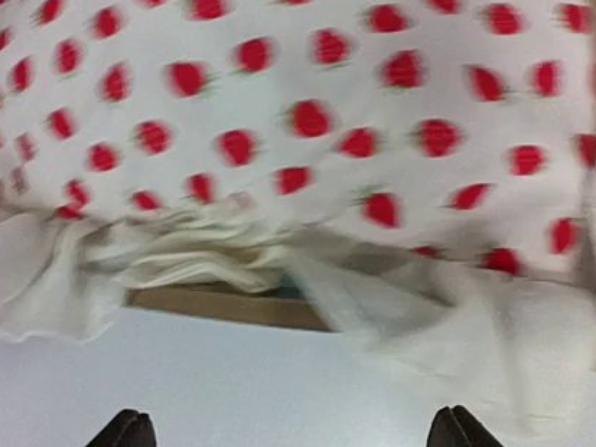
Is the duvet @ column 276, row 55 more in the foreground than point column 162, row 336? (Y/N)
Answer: Y.
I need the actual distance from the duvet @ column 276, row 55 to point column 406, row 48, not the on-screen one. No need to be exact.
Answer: 53 mm.
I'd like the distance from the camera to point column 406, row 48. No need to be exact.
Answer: 184 mm.
